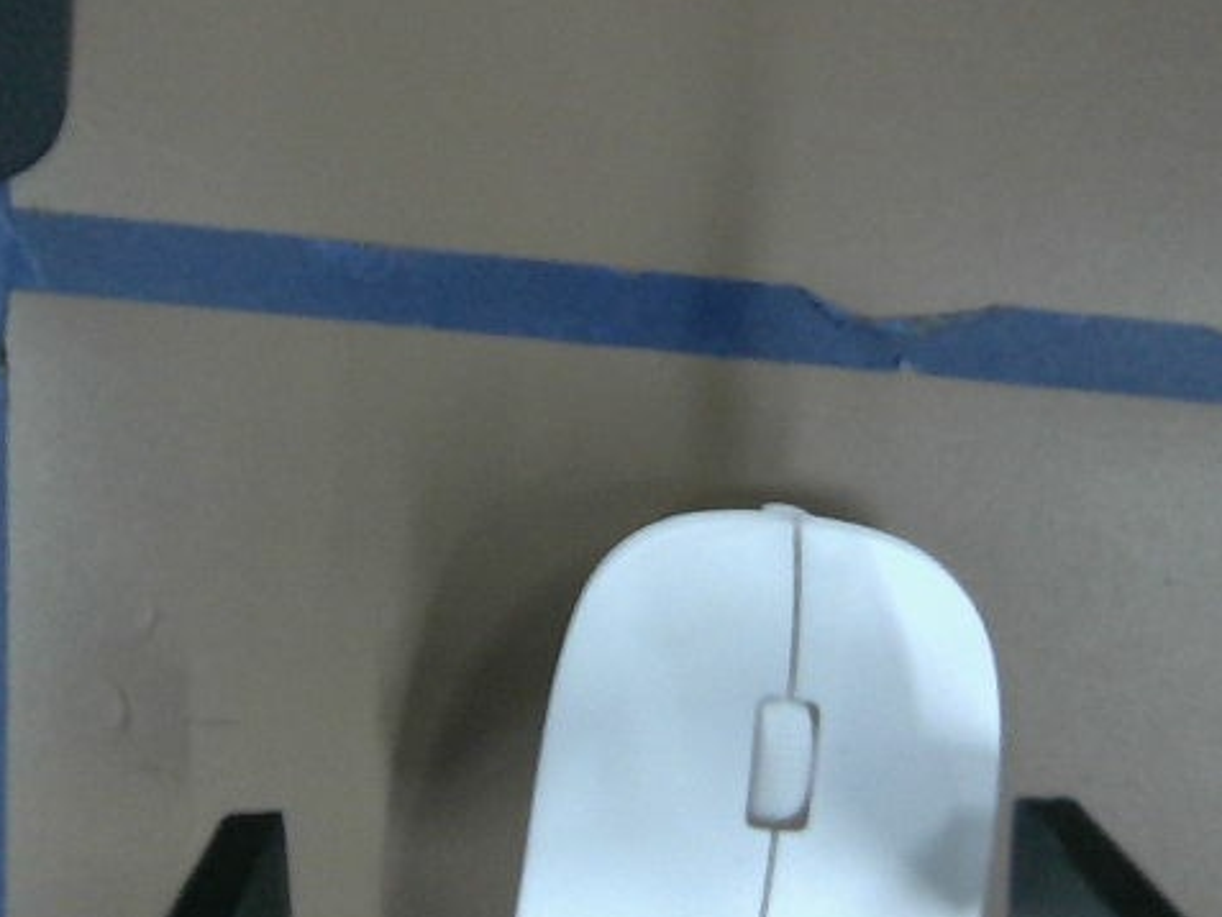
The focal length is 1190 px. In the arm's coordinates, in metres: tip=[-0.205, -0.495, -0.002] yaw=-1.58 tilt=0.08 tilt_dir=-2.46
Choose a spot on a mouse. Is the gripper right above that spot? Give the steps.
Mouse: at (767, 787)
Going straight down, the gripper lands at: (641, 830)
Gap right in the picture ≈ 0.012 m
Gap up in the picture ≈ 0.017 m
Picture right, in the arm's axes = (cos(yaw), sin(yaw)) = (cos(-1.58), sin(-1.58)) = (-0.009, -1.000)
Picture up, in the arm's axes = (-sin(yaw), cos(yaw)) = (1.000, -0.009)
Move = gap right * picture right + gap up * picture up = 0.012 * (-0.009, -1.000) + 0.017 * (1.000, -0.009) = (0.017, -0.012) m
Target = tip + move = (-0.205, -0.495) + (0.017, -0.012) = (-0.188, -0.507) m
Length of the move = sqrt(0.017^2 + (-0.012)^2) = 0.021 m
Lined up (within 0.02 m)? 0.021 >= 0.02, so no
